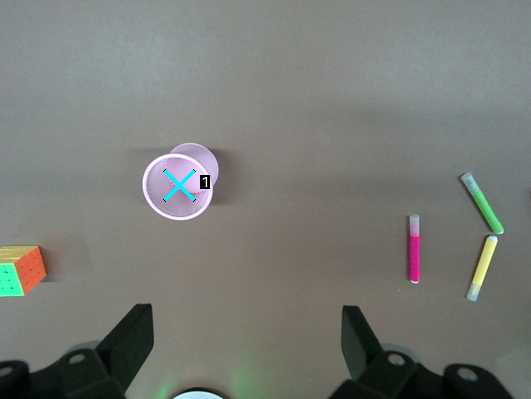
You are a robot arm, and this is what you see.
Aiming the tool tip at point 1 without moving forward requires 13.0 centimetres left and 6.0 centimetres up.
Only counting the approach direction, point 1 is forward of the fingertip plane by 35.0 centimetres.
